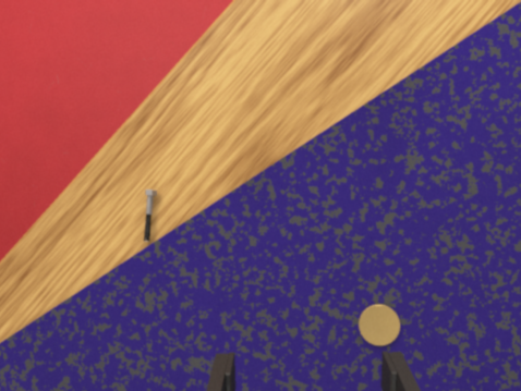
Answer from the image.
Moving straight along its axis, the tool tip reaches the level of pixel (x=428, y=352) after 2.6in.
To line the gripper up with the bolt, it needs to move 3.5in to the left.
Laterally, the coin lies away from the gripper tips by 1.7in to the right.
